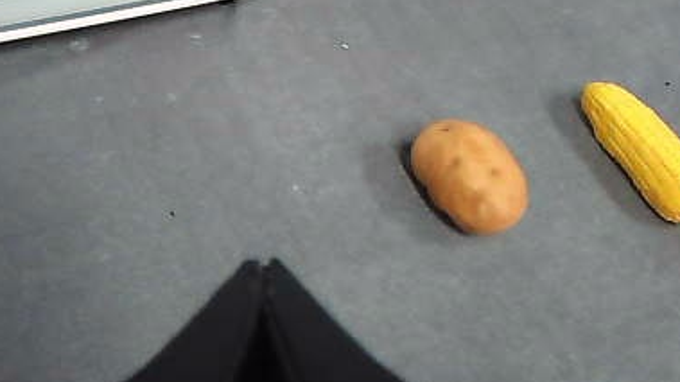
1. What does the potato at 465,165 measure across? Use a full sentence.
The width across the potato at 465,165 works out to 6.2 centimetres.
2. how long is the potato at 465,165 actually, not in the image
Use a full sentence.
The estimated length of the potato at 465,165 is 9.0 centimetres.
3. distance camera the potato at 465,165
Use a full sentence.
By my estimate, the potato at 465,165 is 55.2 centimetres from the camera.
